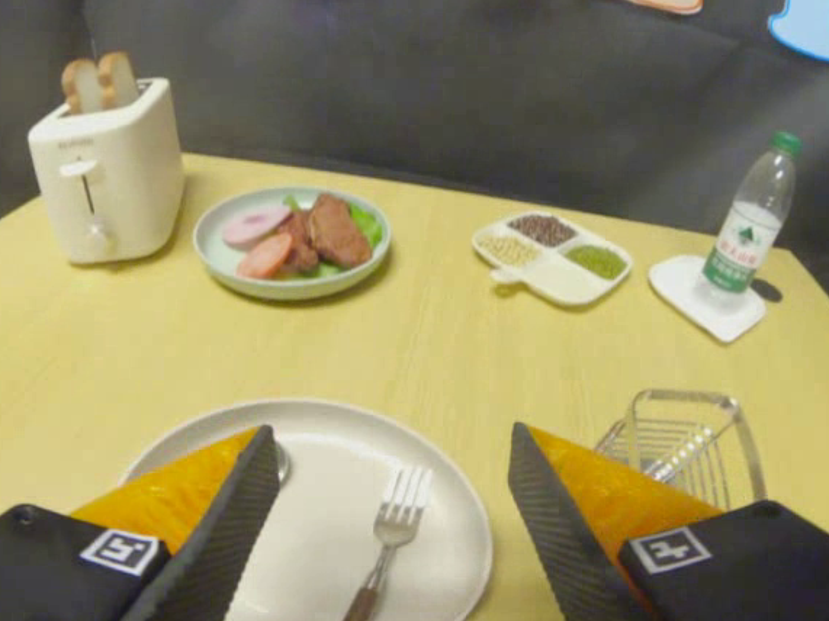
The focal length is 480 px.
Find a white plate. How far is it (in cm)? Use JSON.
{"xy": [296, 289], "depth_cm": 42.4}
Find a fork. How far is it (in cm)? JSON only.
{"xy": [405, 499], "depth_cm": 25.7}
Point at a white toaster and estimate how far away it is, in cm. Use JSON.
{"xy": [109, 154], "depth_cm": 38.6}
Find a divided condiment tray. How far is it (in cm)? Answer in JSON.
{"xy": [535, 263], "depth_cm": 52.3}
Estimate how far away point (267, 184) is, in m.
0.693
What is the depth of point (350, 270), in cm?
48.4
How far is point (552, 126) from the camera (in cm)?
69.9
